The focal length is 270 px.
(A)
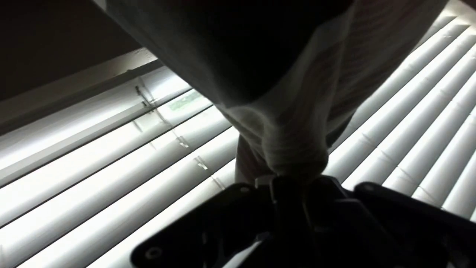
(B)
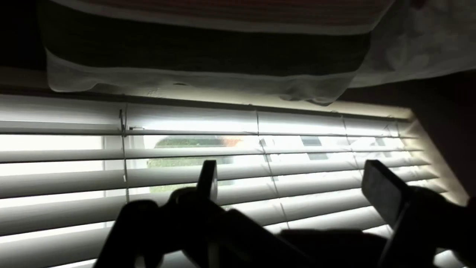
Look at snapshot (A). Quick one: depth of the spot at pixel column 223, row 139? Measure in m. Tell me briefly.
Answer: That's 0.420 metres.
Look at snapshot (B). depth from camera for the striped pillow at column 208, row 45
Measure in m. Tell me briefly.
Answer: The camera is 0.279 metres from the striped pillow at column 208, row 45.
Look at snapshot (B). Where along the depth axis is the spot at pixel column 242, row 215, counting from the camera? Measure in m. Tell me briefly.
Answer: About 0.095 metres from the camera.
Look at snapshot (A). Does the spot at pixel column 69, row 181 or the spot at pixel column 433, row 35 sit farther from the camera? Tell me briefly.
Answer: The spot at pixel column 433, row 35 sits farther back.
